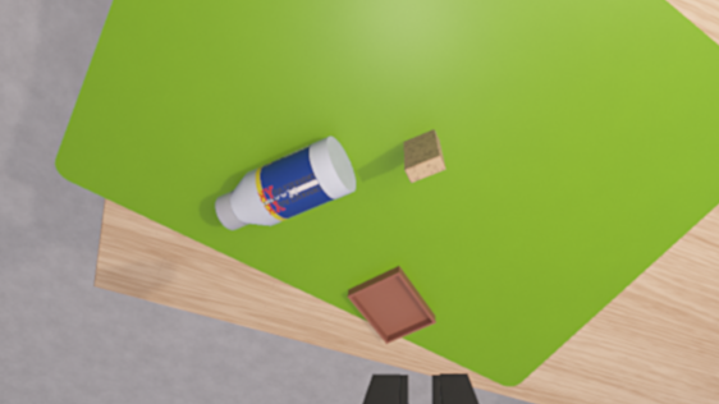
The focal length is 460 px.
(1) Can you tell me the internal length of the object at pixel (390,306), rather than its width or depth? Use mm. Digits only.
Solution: 68
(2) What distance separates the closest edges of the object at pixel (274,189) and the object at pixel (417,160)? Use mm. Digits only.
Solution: 48
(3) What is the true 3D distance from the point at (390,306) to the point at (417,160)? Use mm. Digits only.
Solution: 186
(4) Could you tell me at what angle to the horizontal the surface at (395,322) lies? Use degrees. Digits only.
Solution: 1
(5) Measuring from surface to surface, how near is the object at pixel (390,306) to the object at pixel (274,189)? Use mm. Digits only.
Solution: 103
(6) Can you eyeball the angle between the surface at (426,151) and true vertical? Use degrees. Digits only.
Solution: 0
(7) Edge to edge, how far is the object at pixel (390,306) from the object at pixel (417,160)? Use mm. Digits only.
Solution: 117
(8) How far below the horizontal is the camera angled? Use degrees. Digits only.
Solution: 59
